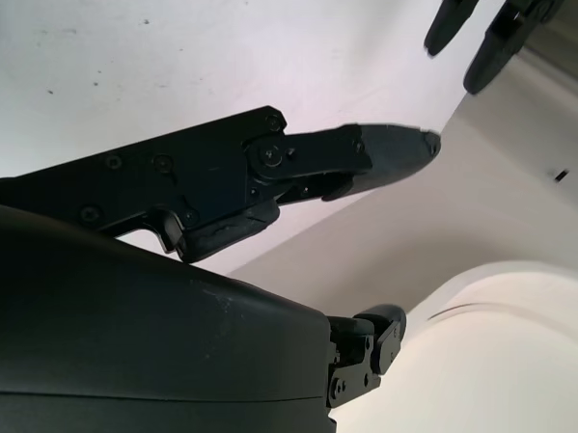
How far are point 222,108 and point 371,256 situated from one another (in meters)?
0.764

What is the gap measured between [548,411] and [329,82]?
0.930m

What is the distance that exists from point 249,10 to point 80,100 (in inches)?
5.90

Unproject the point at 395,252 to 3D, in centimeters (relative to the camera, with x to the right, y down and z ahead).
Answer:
(30.2, 10.2, 106.9)

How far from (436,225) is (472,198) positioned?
17.0cm

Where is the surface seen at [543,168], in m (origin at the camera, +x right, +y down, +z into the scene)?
(0.886, -0.168, 1.283)

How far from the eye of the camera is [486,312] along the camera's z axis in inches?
40.11

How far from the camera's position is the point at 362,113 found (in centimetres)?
56.9

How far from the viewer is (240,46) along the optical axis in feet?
1.095

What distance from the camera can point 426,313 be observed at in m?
0.842

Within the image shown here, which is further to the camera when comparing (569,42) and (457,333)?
(569,42)

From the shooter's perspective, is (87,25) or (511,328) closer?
(87,25)

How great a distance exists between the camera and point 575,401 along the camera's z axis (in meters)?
0.866

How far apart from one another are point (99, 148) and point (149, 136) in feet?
0.142

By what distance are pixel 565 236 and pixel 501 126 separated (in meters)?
0.448

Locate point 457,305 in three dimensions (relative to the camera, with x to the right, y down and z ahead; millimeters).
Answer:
(455, 239, 1002)

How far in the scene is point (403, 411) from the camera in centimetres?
86.8

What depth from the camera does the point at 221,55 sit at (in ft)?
1.077

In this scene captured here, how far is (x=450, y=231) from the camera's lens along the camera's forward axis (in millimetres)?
1120

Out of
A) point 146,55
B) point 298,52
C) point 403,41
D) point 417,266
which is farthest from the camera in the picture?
point 417,266

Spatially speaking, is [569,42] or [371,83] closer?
[371,83]

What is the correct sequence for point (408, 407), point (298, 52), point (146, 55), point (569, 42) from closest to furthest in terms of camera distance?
point (146, 55) → point (298, 52) → point (408, 407) → point (569, 42)

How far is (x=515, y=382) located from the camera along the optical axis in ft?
2.985
